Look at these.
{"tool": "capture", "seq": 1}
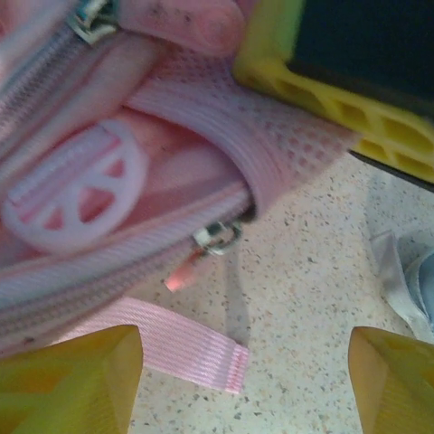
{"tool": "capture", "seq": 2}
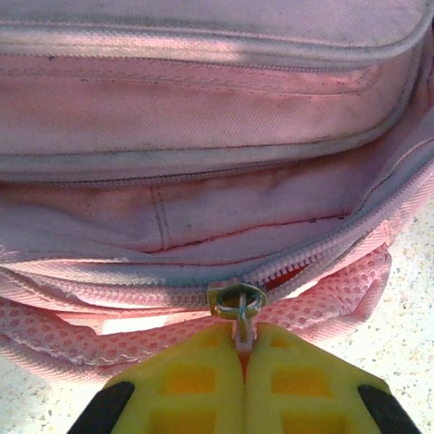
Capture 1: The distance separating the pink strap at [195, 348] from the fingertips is 4.5 inches.
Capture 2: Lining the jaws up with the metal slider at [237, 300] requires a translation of 0.1 inches left and 0.6 inches up.
